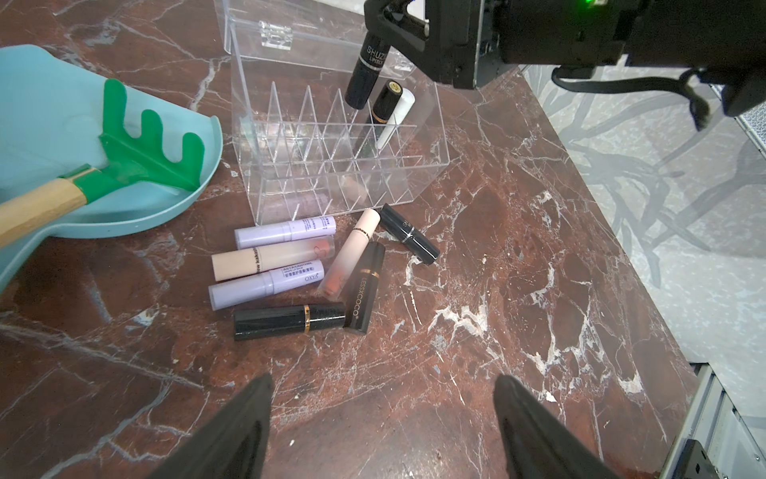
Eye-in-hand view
To aim directly at the silver-banded black lipstick at x=373, y=54, the end effector must shift, in its own camera frame, up.
The approach-axis offset between the TCP and the silver-banded black lipstick at x=373, y=54 is 18.5 centimetres.
To be in line with the silver-banded black lipstick at x=373, y=54, the fingertips should slide 0.6 centimetres to the left.
